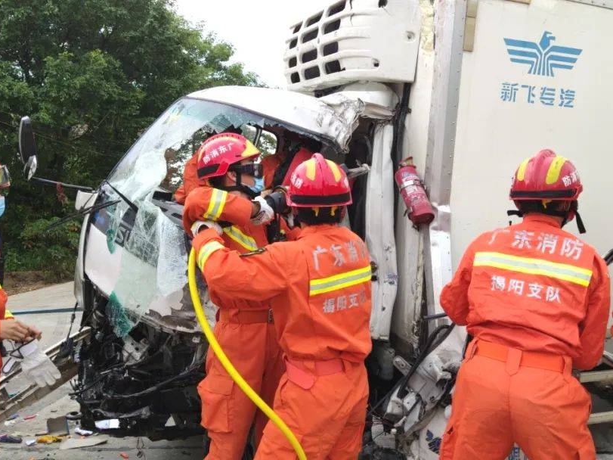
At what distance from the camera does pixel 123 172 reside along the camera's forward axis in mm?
3947

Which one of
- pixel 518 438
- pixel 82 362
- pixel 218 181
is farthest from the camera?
pixel 82 362

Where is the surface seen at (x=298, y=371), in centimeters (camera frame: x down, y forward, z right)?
(62, 268, -4)

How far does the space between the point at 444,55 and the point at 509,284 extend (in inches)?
54.1

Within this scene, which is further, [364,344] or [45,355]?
[45,355]

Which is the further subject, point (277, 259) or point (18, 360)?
point (18, 360)

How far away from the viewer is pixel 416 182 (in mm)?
3360

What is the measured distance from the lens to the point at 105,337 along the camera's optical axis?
12.8 ft

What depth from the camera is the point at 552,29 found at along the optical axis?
335 cm

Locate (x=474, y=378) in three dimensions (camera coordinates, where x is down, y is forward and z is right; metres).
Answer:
(0.62, 2.52, 0.70)

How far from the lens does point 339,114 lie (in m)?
3.47

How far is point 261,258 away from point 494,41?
5.94 ft

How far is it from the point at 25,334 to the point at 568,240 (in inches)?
105

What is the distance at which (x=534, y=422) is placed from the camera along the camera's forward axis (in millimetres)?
2344

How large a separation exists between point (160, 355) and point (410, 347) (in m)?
1.46

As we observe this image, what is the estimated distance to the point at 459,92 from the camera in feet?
10.7

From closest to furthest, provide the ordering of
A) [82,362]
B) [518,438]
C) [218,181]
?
[518,438] → [218,181] → [82,362]

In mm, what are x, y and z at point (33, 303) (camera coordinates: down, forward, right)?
(1255, 10602, -4641)

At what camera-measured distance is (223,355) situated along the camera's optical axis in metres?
2.64

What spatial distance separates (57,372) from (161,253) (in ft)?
3.14

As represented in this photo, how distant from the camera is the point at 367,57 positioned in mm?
3516

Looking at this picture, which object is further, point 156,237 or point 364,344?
point 156,237

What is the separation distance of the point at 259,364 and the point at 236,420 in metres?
0.29
